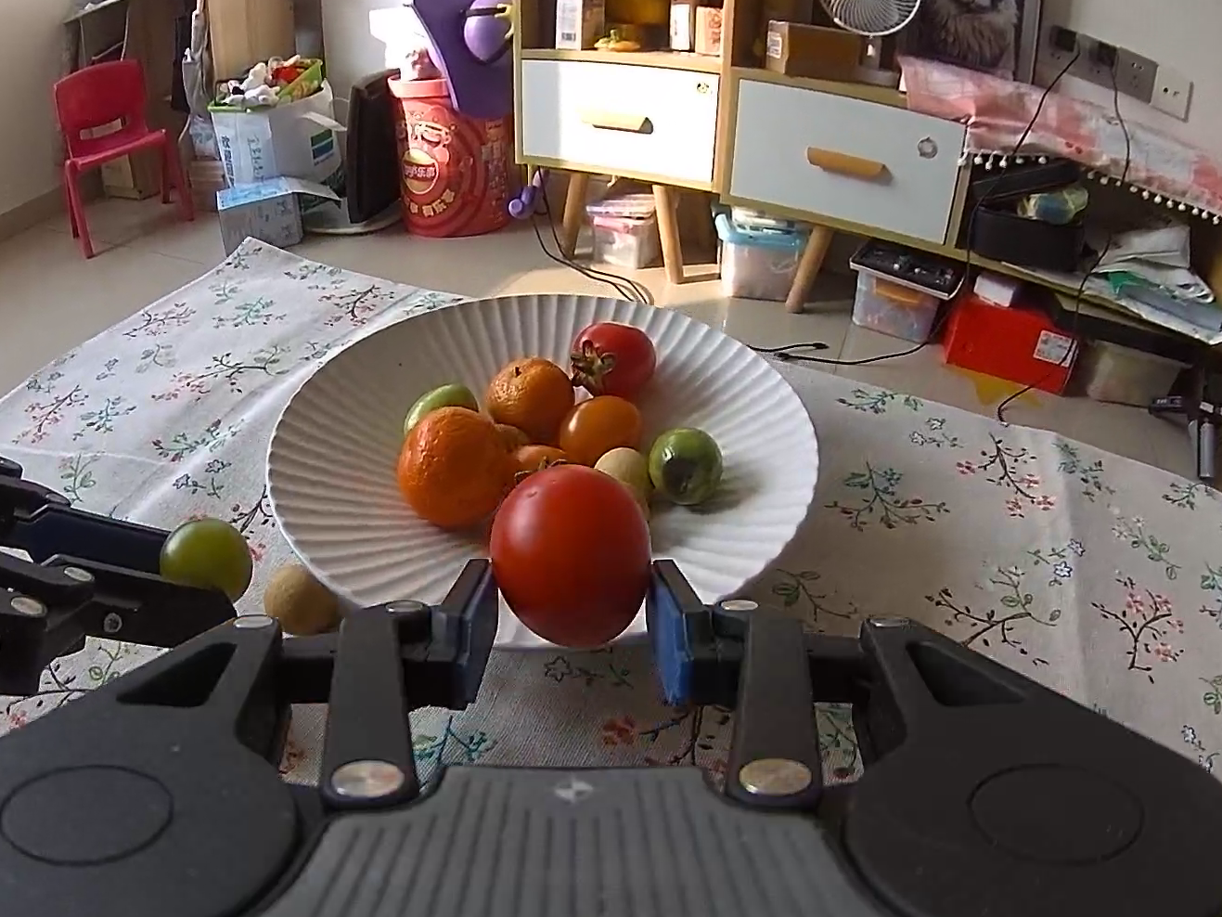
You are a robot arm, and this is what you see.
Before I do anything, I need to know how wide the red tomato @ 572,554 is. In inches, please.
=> Something like 1.2 inches.
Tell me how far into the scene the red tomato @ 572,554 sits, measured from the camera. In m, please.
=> I'd estimate 0.128 metres.
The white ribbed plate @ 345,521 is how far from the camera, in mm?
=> Its depth is about 228 millimetres.
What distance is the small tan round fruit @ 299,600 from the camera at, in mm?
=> About 214 millimetres.
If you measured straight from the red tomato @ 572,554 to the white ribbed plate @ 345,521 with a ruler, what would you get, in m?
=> It's about 0.127 metres.
